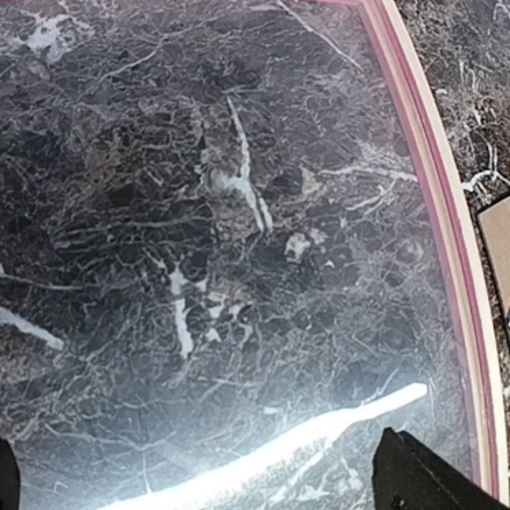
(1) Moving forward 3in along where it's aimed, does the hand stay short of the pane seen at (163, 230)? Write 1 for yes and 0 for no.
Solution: 1
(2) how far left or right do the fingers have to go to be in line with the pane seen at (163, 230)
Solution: Probably 1.3cm left.
